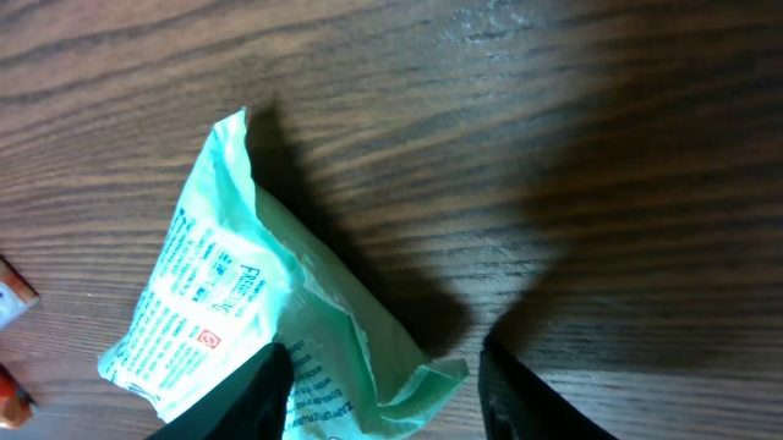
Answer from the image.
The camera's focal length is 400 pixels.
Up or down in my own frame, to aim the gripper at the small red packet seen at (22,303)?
It's down.
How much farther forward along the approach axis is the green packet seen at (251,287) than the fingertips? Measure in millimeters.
The green packet seen at (251,287): 6 millimeters.
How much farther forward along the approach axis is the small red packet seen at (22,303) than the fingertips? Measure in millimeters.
The small red packet seen at (22,303): 69 millimeters.
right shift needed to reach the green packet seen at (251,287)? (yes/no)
No
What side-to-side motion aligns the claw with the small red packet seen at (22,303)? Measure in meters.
Close to 0.162 meters left.
